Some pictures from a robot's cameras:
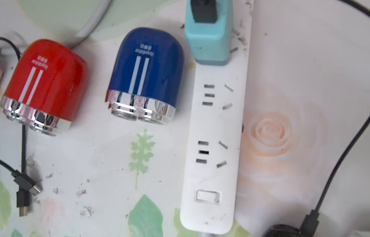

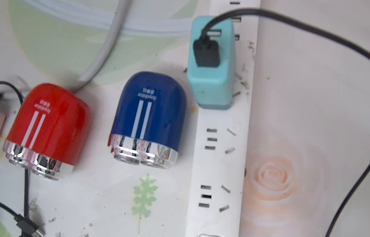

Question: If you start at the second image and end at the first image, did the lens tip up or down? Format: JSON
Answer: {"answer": "down"}

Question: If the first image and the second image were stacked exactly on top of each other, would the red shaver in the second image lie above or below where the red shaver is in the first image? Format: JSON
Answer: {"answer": "below"}

